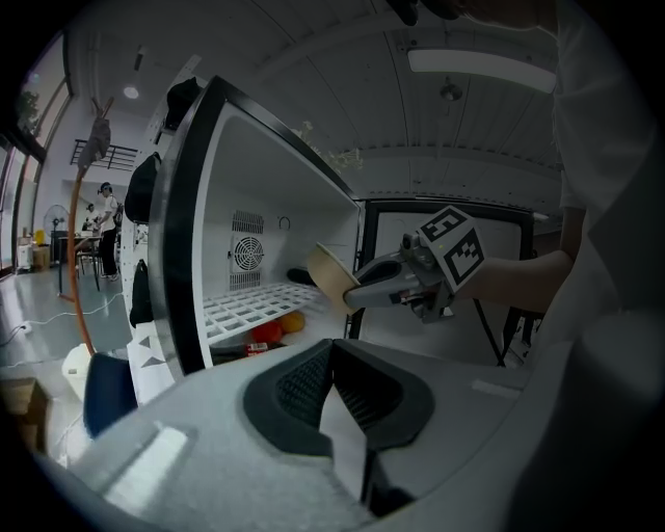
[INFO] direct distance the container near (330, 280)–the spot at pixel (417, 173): 363.1 cm.
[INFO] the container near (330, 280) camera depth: 21.4 cm.
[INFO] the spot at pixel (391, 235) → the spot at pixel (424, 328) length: 24.9 cm.
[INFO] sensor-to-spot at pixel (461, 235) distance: 13.9 cm.
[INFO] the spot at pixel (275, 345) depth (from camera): 32.7 cm.
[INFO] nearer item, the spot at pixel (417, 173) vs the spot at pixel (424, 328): The spot at pixel (424, 328).
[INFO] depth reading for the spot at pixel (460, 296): 19.6 cm.
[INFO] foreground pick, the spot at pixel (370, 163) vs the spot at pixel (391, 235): The spot at pixel (391, 235).
